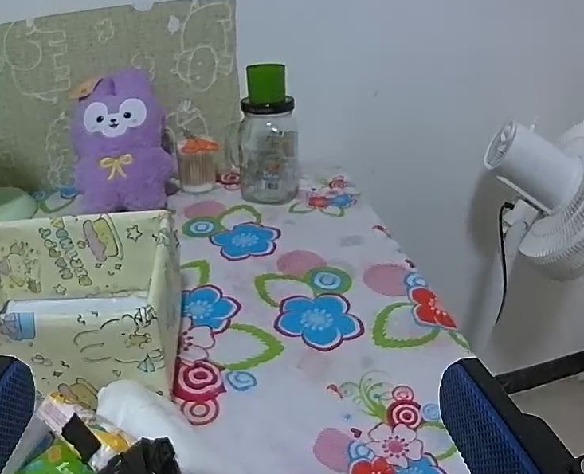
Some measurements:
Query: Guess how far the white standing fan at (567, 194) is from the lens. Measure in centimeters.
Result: Around 72.1cm
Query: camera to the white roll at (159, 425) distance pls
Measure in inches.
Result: Around 10.8in
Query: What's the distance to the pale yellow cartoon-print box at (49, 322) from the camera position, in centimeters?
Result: Around 29.5cm
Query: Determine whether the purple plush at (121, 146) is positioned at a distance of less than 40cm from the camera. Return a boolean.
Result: False
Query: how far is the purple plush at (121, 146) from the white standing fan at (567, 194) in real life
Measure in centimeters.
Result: Around 69.9cm
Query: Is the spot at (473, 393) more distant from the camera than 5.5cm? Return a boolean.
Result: True
